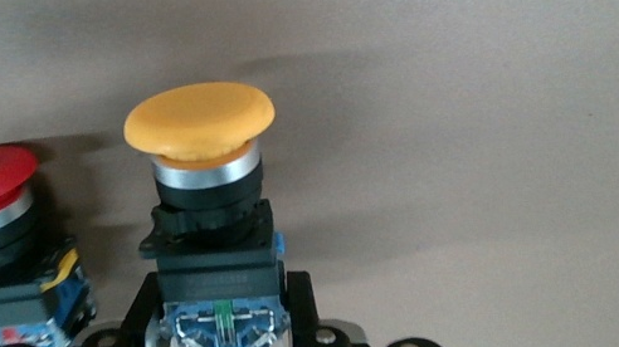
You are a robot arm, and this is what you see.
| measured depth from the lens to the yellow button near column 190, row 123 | 12.3 cm. |
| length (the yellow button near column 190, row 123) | 4.0 cm. |
